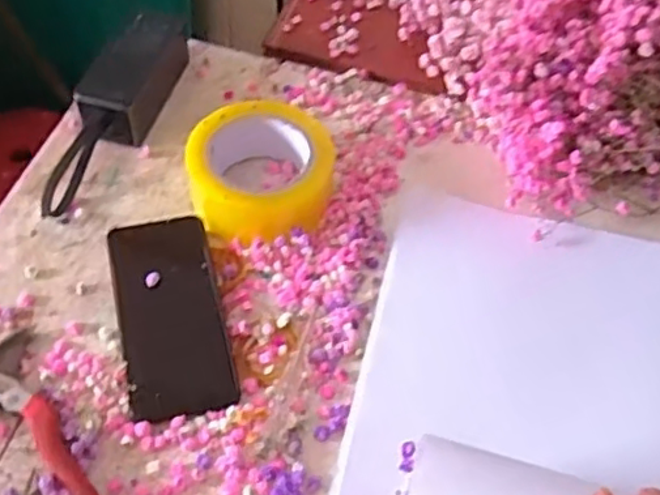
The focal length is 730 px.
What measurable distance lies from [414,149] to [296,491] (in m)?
0.331

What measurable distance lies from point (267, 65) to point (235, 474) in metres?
0.410

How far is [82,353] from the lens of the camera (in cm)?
50.8

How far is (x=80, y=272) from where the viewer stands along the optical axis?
1.815 ft

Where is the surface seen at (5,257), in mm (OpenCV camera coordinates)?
(-256, 9, 560)

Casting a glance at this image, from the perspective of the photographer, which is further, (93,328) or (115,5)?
(115,5)

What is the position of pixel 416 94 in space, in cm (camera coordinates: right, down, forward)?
(7.9, -14.1, 70.5)

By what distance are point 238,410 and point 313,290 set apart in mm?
114

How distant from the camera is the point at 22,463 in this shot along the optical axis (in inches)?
18.00

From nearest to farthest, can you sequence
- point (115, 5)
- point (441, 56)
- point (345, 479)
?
point (345, 479) → point (441, 56) → point (115, 5)

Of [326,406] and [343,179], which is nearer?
[326,406]

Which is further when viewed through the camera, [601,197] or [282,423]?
[601,197]

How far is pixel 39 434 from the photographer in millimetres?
451

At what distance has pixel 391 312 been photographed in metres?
0.551

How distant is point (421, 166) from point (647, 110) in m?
0.182

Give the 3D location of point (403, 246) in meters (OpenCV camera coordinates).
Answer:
(0.056, 0.000, 0.582)

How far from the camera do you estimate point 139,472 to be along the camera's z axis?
1.503 ft

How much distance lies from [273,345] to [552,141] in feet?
0.875

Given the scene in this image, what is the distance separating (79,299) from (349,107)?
30.2cm

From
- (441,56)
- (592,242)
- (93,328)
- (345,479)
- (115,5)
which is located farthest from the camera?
(115,5)

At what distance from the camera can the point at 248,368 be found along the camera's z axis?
50.9 cm

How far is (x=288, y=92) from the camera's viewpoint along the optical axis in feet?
2.275

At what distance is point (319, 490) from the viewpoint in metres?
0.458
